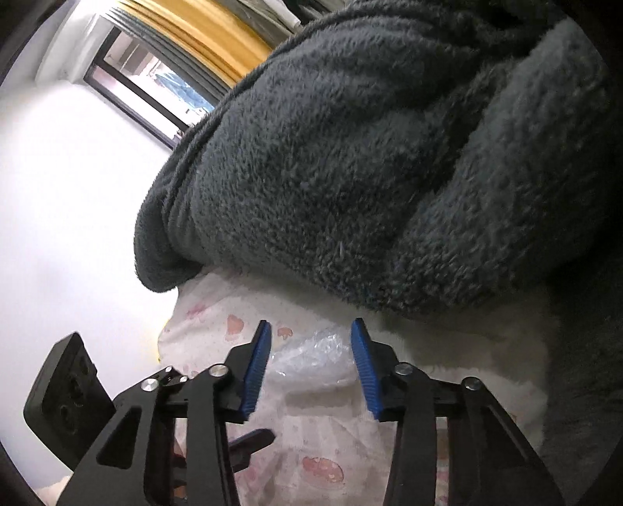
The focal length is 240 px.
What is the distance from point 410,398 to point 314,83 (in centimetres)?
14.3

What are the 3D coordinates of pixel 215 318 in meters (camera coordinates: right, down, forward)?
(-0.110, 0.064, 0.255)

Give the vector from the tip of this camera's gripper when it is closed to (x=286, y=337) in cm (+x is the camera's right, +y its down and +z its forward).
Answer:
(-2.0, 2.1, 4.9)

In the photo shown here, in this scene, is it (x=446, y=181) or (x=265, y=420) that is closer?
(x=446, y=181)

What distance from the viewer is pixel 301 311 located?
18.0cm

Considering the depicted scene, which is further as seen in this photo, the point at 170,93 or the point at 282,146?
the point at 170,93

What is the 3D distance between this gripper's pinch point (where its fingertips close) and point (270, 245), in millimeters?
54

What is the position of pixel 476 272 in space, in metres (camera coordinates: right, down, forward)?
(0.056, 0.003, 0.067)

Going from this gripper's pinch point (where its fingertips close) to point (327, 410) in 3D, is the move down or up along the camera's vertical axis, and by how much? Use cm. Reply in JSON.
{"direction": "down", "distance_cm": 5.1}

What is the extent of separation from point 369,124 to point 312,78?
4.4 cm

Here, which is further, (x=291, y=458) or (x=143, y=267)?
(x=143, y=267)

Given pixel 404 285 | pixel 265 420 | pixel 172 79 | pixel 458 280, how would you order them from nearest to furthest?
pixel 458 280
pixel 404 285
pixel 265 420
pixel 172 79

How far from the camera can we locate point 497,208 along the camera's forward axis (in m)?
0.055

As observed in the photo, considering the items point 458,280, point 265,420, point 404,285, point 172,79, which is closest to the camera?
point 458,280

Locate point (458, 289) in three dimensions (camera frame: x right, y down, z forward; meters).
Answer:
(0.055, 0.010, 0.077)

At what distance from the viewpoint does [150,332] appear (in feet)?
3.509

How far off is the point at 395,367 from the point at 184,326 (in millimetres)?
299

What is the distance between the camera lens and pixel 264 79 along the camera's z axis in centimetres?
13.0

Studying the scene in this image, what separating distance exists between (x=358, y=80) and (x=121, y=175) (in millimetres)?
1957

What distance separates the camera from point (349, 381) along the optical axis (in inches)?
4.89

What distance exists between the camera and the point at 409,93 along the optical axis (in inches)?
3.32

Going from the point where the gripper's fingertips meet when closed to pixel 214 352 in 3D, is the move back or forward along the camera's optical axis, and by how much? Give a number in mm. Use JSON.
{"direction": "forward", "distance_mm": 100}

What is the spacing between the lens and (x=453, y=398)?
0.205ft

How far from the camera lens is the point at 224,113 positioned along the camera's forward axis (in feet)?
0.576

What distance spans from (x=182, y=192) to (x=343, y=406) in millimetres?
255

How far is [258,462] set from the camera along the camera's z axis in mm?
121

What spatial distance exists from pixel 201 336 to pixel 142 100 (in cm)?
272.7
